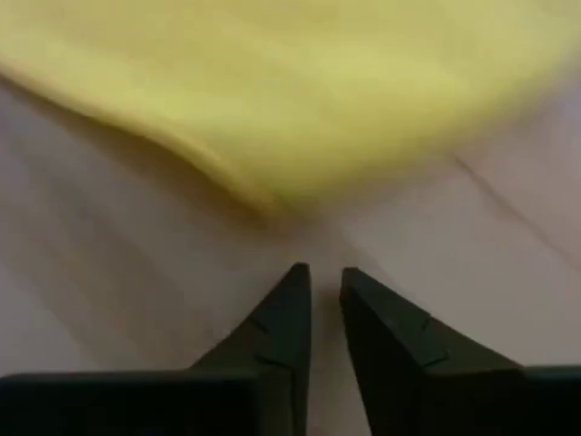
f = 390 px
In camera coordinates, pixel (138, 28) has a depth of 110 mm.
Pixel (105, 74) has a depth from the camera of 105 mm.
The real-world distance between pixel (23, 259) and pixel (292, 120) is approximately 74 mm.
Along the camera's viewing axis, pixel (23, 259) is 92 mm out.
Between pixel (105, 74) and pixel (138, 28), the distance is 17 mm.
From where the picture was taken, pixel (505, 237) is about 111 mm away.
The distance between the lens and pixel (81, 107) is 102 mm.
